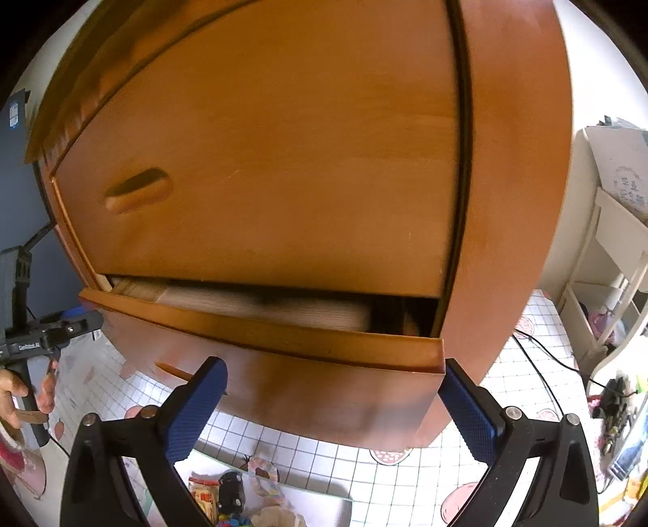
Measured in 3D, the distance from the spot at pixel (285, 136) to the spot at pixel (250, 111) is 0.8 in.
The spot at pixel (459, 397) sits 3.3 in from the camera.
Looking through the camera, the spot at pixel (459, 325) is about 4.6 in away.
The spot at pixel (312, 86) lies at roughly 2.7 in from the camera.
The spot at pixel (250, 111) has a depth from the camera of 3.1 in.
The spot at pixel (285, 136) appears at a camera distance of 3.3 in.
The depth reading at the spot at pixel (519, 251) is 3.2 in.
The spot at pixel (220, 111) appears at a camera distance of 3.2 in.
